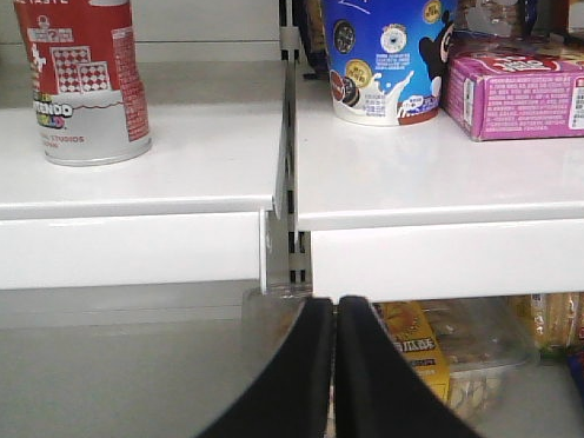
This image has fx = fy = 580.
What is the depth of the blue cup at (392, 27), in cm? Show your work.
Physical size ≈ 7.5 cm
Edge pixels: (324, 27), (453, 27)
Apparent size = 453 − 324 = 129 px
Distance from the camera = focal length × physical size / apparent size = 580 × 7.5 / 129 = 33.7 cm
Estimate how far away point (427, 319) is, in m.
0.513
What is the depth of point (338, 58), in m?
0.342
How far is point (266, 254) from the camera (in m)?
0.250
